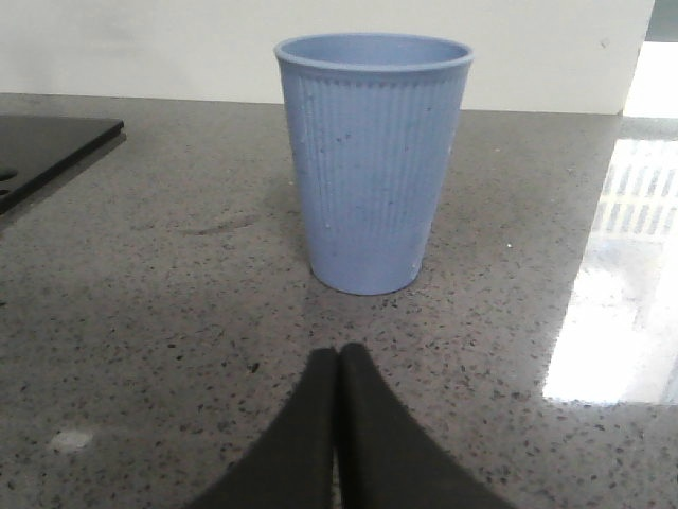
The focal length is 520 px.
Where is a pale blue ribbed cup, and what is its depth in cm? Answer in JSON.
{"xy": [371, 159], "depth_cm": 20.5}
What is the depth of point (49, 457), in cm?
17.0
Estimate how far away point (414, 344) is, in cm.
22.1
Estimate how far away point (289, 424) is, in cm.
8.1
